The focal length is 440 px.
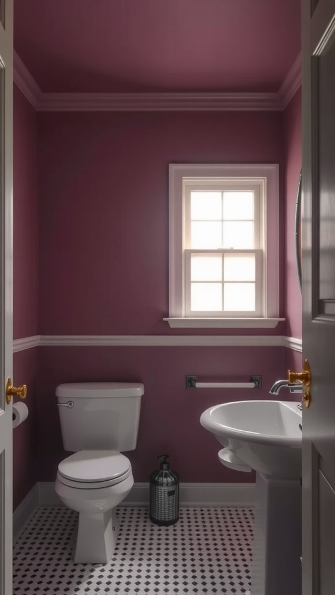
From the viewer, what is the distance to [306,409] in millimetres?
1090

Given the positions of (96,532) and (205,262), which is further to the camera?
(205,262)

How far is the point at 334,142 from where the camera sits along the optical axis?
0.88 m

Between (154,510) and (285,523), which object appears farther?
(154,510)

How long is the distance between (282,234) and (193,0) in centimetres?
138

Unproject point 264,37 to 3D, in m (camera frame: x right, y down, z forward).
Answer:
(0.48, -1.28, 2.17)

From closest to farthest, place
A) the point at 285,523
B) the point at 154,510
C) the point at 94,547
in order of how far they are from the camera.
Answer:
the point at 285,523 < the point at 94,547 < the point at 154,510

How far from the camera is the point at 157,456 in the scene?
9.09 feet

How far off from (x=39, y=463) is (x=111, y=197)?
5.77 ft

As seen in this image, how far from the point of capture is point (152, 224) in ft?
9.14

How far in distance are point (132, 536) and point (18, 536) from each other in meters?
0.62

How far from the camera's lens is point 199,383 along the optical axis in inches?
107

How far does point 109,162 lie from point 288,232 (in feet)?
3.93

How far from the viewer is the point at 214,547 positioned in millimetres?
2320

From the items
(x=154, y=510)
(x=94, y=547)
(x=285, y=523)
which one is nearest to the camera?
(x=285, y=523)

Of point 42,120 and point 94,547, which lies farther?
point 42,120

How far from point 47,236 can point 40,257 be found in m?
0.14

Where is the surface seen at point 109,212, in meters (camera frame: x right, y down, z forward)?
(-0.36, -0.54, 2.78)

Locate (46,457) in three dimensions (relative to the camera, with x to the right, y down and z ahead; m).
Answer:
(-0.77, 1.02, 2.80)

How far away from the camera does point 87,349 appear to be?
279 cm

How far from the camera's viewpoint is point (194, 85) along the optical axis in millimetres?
2632

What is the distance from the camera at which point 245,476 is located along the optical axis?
9.18 ft

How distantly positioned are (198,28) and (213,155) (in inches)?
31.3
